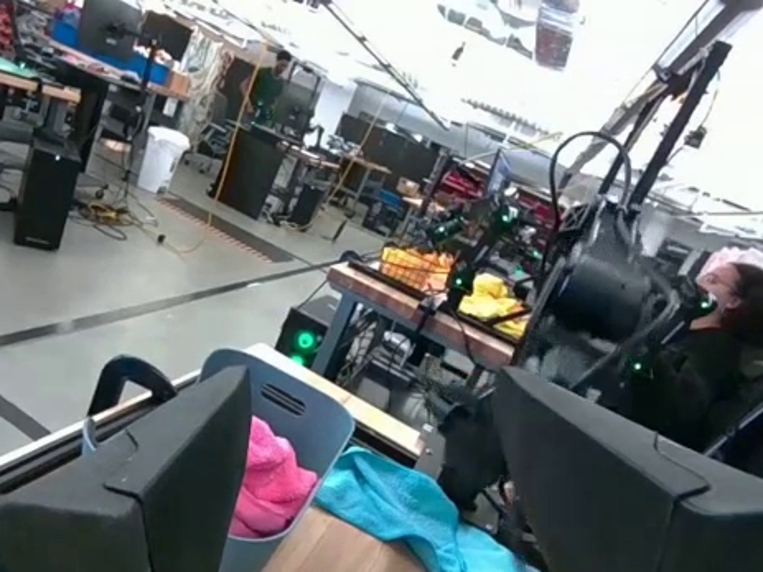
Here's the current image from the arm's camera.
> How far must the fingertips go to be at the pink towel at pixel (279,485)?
Approximately 44.5 centimetres
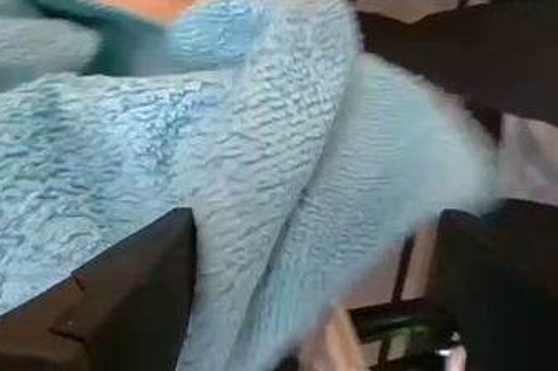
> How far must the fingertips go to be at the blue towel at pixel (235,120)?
Approximately 3.0 centimetres
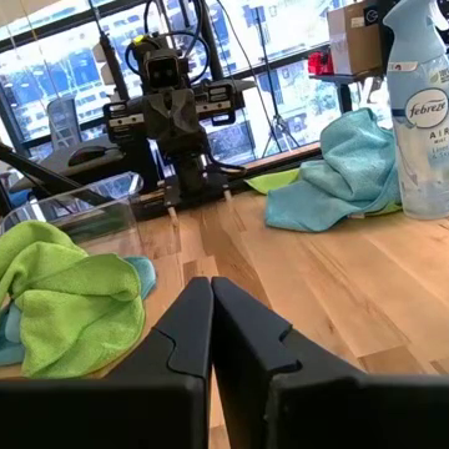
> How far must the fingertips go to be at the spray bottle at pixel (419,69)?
Approximately 42.1 centimetres
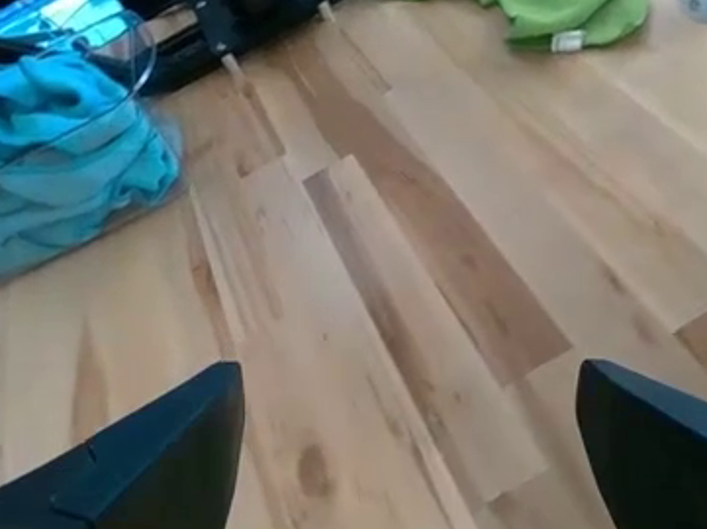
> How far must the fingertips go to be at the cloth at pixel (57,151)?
Approximately 44.4 centimetres
